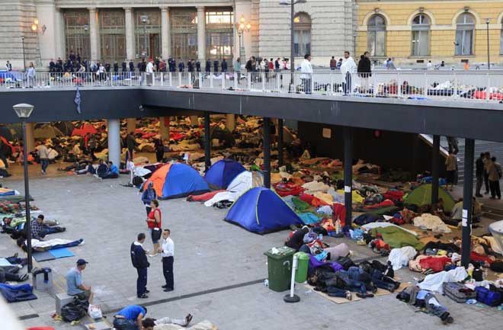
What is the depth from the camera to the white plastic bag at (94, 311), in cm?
1245.3
